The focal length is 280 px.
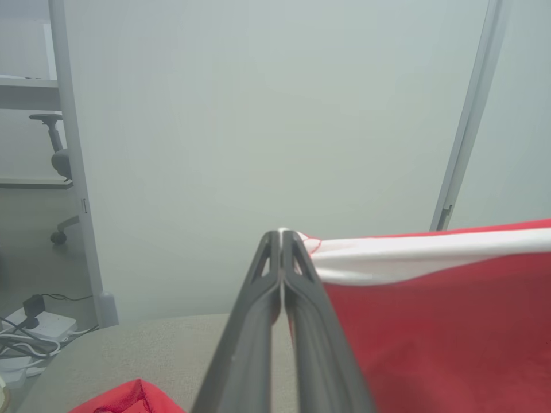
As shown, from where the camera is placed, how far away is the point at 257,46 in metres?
0.596

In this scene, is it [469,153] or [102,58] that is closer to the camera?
[102,58]

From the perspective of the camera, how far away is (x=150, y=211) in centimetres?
66.9

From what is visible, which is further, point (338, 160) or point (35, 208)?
point (35, 208)

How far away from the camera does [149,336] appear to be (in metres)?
0.456

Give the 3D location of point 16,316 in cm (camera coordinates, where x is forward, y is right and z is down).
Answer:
(92.4, -87.2, 36.9)

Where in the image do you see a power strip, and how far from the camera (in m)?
[39,329], 0.894 m

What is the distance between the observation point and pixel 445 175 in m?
0.778

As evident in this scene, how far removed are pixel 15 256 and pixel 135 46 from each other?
4.637ft

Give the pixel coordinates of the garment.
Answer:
(492, 321)

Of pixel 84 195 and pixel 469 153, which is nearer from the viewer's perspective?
pixel 84 195

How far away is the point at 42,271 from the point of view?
1.279 meters

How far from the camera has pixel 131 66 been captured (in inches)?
22.34

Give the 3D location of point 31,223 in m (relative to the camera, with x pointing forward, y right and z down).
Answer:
(1.728, -1.495, 0.104)

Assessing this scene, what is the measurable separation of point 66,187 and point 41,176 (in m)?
0.206

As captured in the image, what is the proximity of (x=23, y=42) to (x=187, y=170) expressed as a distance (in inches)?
86.50

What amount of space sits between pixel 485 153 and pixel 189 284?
2.926 ft

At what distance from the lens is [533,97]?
0.731 meters

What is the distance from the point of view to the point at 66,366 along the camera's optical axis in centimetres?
40.3
